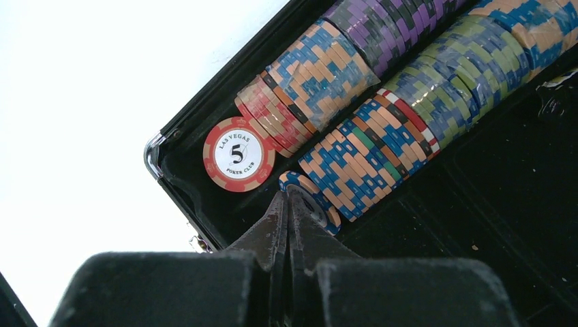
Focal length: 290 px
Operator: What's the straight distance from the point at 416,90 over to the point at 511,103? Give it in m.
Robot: about 0.049 m
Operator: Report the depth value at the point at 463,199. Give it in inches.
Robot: about 5.9 in
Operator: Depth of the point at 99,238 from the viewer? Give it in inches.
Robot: about 8.0 in
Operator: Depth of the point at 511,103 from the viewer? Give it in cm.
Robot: about 13.0 cm
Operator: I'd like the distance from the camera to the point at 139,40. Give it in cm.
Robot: about 18.7 cm
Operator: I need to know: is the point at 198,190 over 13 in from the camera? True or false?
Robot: false
